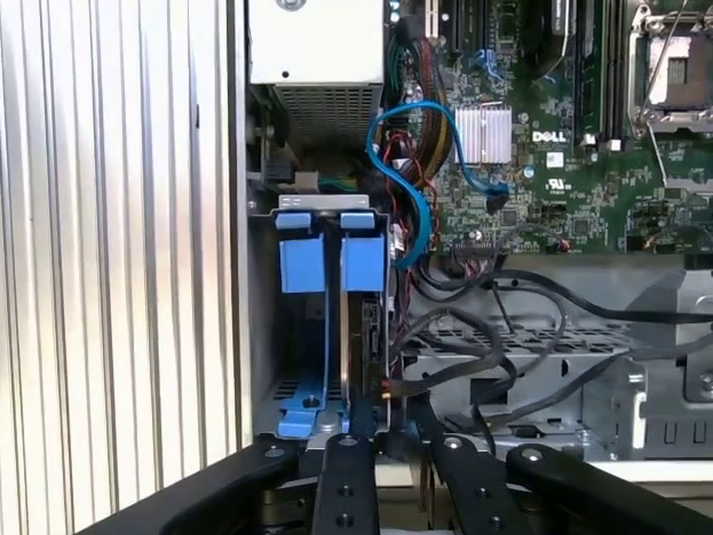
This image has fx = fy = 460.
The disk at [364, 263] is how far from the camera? Approximately 8.8 inches
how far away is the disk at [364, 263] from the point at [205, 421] Approximately 9.6 inches
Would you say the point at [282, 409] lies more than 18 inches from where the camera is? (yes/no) No
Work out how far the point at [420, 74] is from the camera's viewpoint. Approximately 11.2 inches
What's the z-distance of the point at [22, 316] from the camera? Approximately 14.6 inches
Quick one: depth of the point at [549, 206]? Approximately 14.2 inches
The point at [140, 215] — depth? Approximately 14.7 inches
